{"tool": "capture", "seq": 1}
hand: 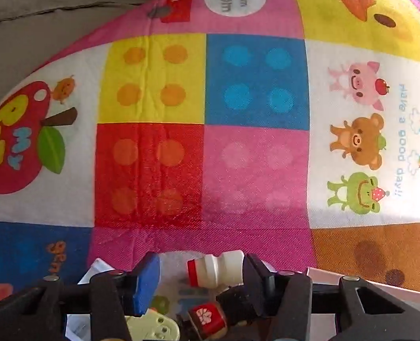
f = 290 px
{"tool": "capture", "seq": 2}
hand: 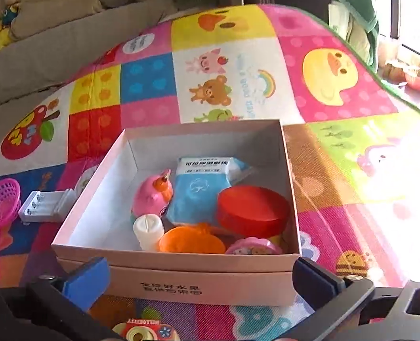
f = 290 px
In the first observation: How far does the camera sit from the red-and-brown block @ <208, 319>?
Roughly 7.3 in.

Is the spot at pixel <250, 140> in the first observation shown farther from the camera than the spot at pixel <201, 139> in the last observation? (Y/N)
N.

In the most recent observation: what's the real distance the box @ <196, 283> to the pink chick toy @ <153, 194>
Roughly 3.8 in.

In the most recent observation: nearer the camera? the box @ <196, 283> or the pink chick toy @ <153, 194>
The box.

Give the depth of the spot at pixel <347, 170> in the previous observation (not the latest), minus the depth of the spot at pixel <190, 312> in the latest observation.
1.9 in.

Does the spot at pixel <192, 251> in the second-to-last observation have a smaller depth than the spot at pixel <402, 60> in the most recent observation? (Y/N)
Y.

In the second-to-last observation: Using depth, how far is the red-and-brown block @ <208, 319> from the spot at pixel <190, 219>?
Roughly 3.9 in.

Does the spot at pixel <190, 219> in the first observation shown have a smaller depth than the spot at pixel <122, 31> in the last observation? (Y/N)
Y.

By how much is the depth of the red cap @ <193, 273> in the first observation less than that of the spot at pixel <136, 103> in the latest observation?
11.1 in.

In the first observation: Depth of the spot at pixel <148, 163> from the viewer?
Roughly 10.2 in.

